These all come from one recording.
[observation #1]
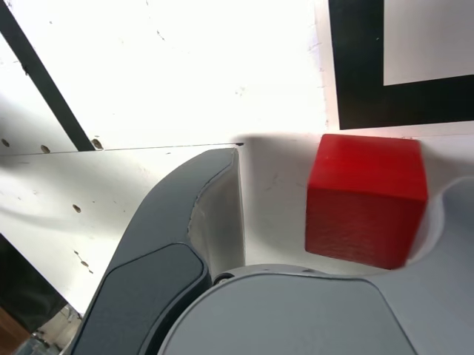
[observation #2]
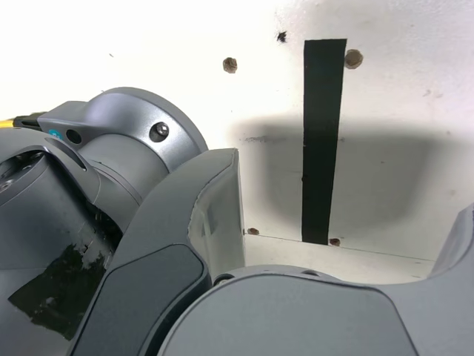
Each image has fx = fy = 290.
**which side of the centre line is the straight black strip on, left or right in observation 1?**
left

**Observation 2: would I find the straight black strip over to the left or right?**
right

